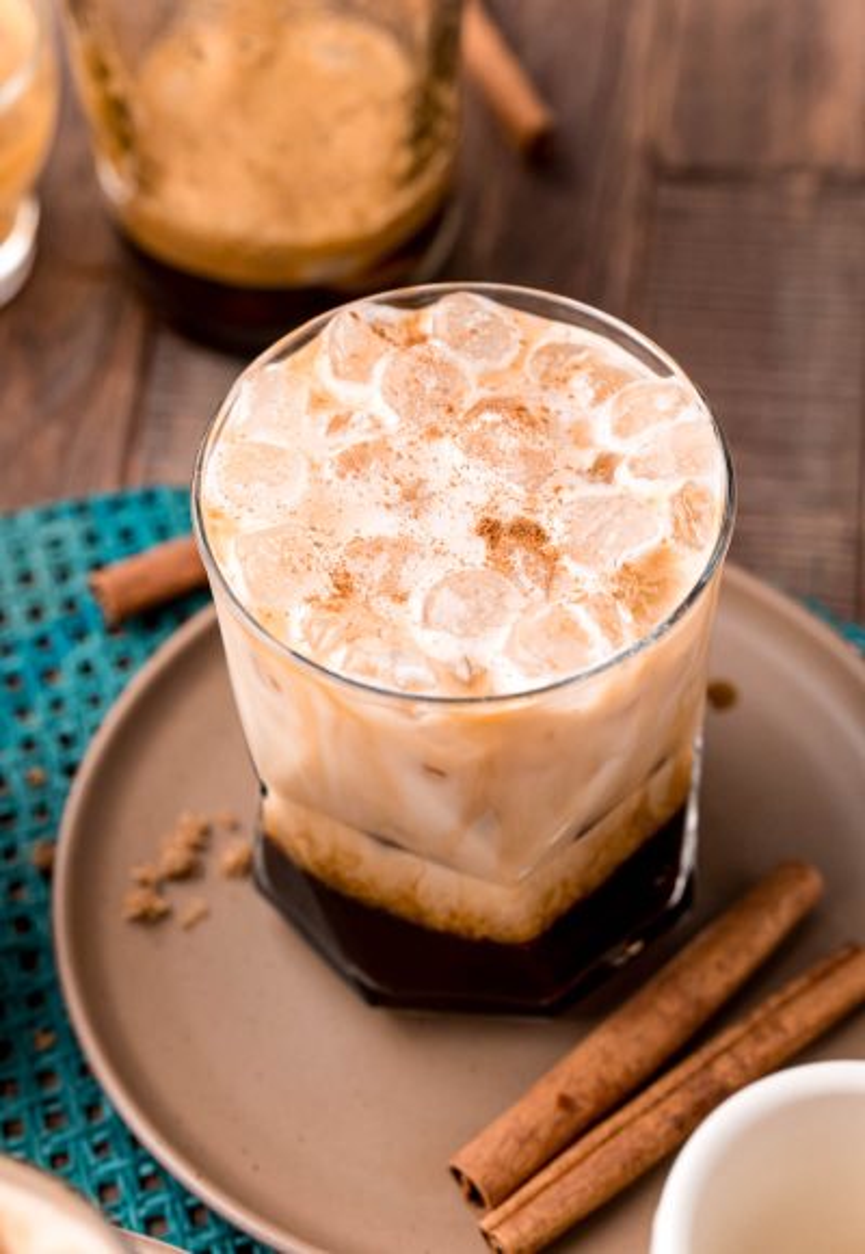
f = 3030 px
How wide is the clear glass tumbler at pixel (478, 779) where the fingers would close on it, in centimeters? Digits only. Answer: 7.3
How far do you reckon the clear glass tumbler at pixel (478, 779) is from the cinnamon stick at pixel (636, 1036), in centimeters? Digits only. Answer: 7.3
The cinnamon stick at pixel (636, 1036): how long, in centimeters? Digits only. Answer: 8.1
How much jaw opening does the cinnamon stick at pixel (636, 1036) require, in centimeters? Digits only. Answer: 1.2
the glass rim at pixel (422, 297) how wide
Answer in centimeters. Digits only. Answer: 9.0
